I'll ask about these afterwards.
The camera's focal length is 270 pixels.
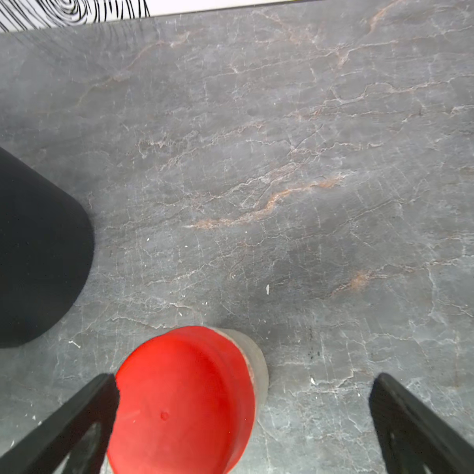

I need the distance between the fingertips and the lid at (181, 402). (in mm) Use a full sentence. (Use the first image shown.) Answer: Distance from the claw tips to the lid at (181, 402) is estimated at 41 mm.
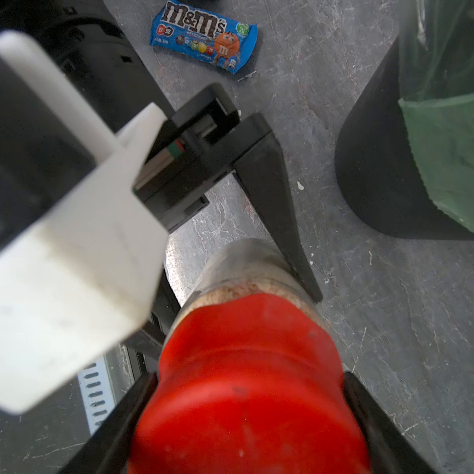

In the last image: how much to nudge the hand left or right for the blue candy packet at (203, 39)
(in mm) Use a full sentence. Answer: The off-center distance of the blue candy packet at (203, 39) from the gripper centerline is 54 mm left.
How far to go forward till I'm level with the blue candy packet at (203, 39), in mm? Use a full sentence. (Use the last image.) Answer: The forward distance from the fingertips along the approach axis to the blue candy packet at (203, 39) is 325 mm.
